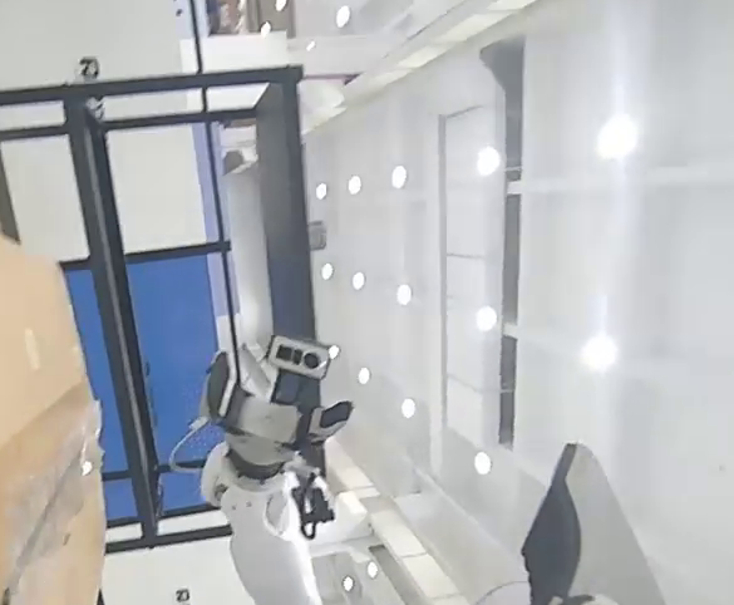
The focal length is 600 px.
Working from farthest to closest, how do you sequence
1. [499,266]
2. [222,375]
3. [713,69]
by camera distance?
[499,266] → [713,69] → [222,375]

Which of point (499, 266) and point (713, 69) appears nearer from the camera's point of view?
point (713, 69)

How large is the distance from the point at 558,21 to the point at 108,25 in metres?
4.19

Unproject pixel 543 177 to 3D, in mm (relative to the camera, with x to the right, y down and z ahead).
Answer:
(1519, -1056, 5810)

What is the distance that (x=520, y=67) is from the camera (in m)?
5.96

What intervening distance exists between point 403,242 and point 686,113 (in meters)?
2.66

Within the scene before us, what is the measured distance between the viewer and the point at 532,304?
18.905 ft

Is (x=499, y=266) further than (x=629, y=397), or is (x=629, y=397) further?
(x=499, y=266)

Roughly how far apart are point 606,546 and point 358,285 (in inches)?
273.03

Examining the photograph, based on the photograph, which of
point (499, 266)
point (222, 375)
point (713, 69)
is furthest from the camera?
point (499, 266)

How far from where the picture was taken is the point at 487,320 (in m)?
5.93

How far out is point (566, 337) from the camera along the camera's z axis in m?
5.51

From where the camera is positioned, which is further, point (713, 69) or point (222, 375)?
point (713, 69)

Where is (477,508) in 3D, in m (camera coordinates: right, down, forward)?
(1.084, 1.971, 5.753)

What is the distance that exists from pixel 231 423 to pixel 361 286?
21.309ft

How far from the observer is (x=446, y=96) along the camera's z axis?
629.7cm

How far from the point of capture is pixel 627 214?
525.9 cm

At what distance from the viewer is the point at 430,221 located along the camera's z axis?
641.1 centimetres

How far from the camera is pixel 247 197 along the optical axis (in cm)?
346.6

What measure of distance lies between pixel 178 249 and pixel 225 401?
276.1cm

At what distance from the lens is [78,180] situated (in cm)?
93.4

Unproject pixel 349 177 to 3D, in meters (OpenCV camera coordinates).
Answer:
(-0.211, -1.351, 7.049)

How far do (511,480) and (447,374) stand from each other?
1.25 meters
